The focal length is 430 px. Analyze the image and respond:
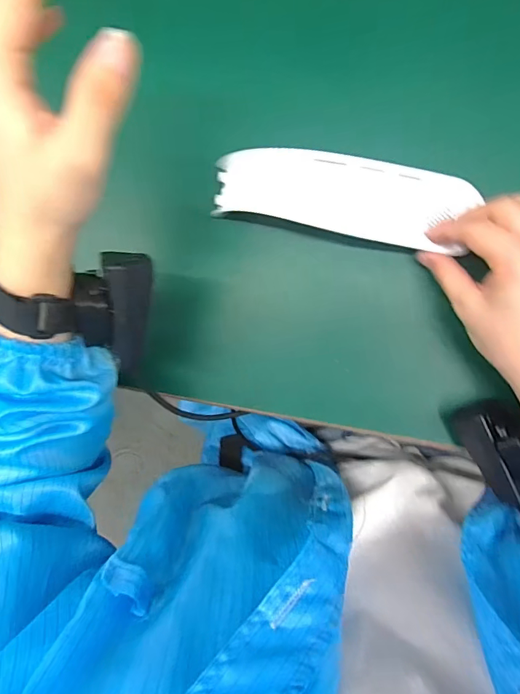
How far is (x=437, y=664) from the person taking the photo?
0.221 meters

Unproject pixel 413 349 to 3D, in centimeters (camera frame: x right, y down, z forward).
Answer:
(12.9, 0.2, 36.5)

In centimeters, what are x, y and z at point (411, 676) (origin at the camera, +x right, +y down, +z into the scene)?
(7.2, 15.7, 20.7)

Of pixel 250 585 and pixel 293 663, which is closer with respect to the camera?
pixel 293 663

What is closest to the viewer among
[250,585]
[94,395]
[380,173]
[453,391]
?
[250,585]

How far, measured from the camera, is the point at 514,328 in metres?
0.270

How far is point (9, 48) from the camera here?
0.182m

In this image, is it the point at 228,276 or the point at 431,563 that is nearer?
the point at 431,563

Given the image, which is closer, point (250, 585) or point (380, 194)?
point (250, 585)

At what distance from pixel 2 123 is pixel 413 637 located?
328mm

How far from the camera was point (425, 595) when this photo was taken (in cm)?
26.6

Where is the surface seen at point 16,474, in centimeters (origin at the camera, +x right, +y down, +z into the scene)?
(-15.1, 7.9, 27.1)

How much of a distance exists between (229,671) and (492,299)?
0.247 m

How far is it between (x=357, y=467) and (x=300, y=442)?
0.098 meters

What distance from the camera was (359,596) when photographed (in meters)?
0.262

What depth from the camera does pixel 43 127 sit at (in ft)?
0.647

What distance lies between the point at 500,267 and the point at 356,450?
0.253 metres

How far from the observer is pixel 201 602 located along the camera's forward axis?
0.217 m

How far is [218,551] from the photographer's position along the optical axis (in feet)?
0.813

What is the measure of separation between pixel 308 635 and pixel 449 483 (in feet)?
0.840

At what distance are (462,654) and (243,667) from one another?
0.419 feet

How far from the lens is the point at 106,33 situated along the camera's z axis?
0.599 ft

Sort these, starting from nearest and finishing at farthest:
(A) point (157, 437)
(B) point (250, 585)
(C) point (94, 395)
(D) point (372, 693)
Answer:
(D) point (372, 693), (B) point (250, 585), (C) point (94, 395), (A) point (157, 437)
